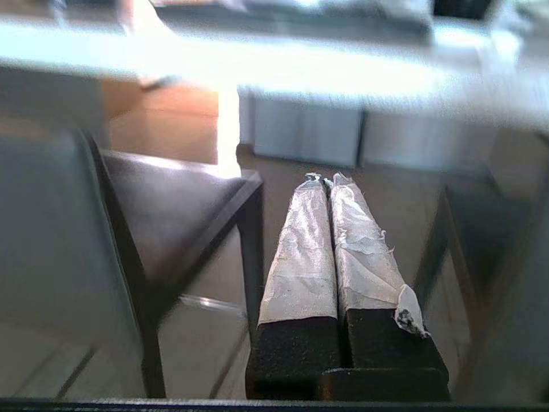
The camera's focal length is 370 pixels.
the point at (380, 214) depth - 173 cm
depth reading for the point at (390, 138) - 209 cm
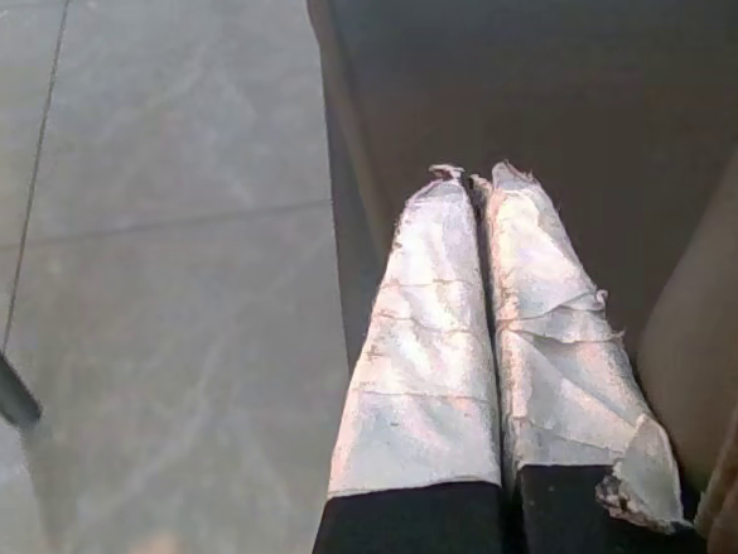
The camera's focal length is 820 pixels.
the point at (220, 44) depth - 120 cm
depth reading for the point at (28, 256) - 96 cm
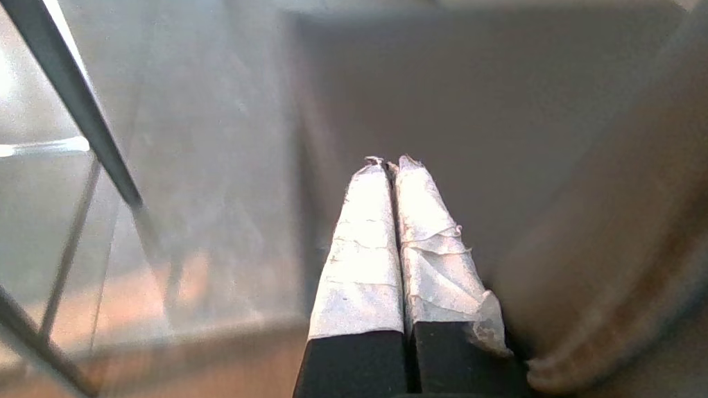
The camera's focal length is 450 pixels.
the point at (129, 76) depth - 116 cm
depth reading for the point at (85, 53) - 122 cm
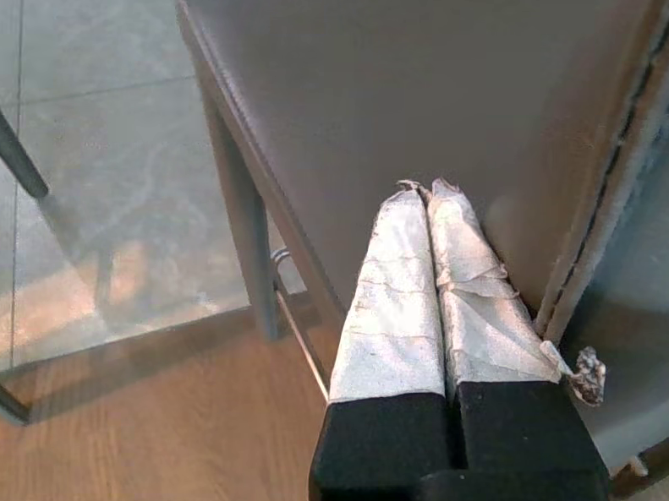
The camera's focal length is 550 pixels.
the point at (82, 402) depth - 77 cm
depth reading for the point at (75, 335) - 82 cm
